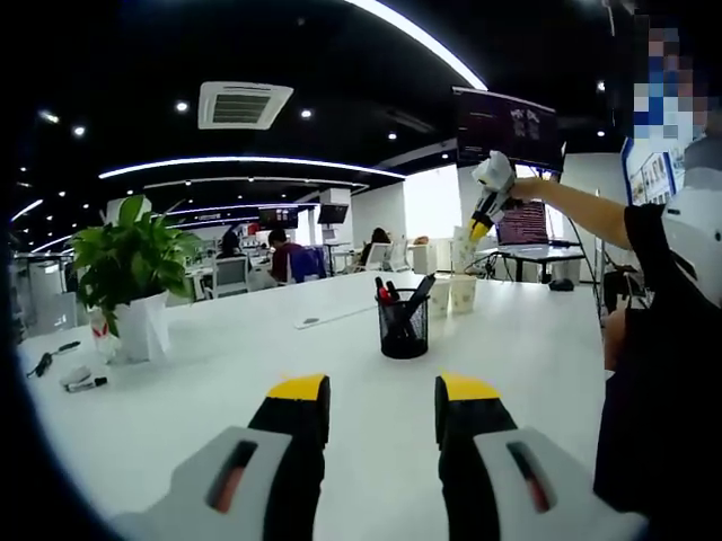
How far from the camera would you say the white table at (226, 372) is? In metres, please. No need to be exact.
The white table at (226, 372) sits about 0.3 meters away.
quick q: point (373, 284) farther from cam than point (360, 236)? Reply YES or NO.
NO
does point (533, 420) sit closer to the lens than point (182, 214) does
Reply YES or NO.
YES
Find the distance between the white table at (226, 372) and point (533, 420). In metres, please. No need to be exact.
It's about 0.4 meters.
